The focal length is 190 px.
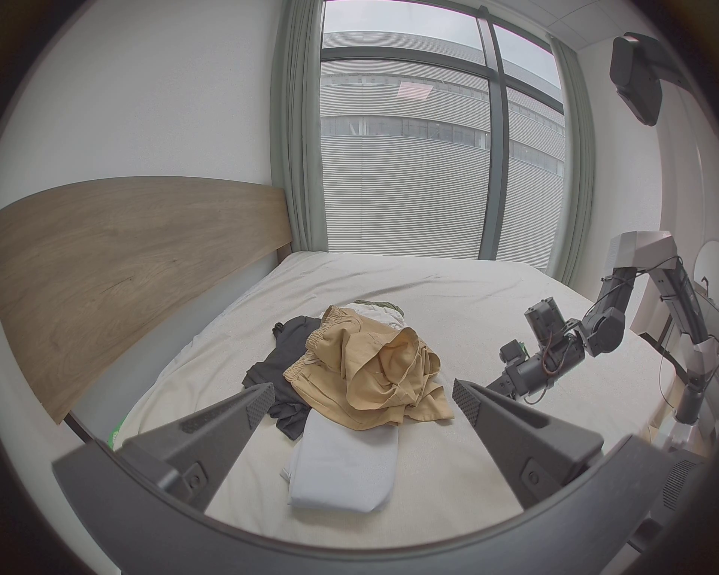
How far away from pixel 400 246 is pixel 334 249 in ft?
1.78

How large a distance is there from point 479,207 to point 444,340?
1431mm

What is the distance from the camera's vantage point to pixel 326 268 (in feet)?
3.46

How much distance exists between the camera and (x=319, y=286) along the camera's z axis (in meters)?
0.84

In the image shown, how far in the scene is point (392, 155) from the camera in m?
1.28

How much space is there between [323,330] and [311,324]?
0.527 ft

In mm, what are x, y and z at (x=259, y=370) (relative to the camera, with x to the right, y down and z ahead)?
(-210, 174, 362)

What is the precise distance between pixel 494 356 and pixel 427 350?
0.765ft

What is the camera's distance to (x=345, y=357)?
32.3cm

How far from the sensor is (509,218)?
134.2 centimetres

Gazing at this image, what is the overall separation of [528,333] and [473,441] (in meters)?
0.47

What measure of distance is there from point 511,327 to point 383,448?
1.950 feet

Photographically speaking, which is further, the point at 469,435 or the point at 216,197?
the point at 216,197

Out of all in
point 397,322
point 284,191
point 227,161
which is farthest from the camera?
point 284,191

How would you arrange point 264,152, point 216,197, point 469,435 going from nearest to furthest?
point 469,435
point 216,197
point 264,152

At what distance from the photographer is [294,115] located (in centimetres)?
97.7

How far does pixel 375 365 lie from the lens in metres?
0.35

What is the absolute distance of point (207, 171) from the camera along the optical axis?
1.897ft

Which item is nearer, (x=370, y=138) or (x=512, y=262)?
(x=370, y=138)

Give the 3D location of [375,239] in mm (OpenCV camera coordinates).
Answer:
(127, -390, 1529)

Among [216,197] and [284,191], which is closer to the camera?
[216,197]

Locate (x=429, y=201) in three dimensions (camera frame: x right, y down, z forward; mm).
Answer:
(557, -684, 1411)

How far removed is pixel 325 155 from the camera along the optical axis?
4.215 feet
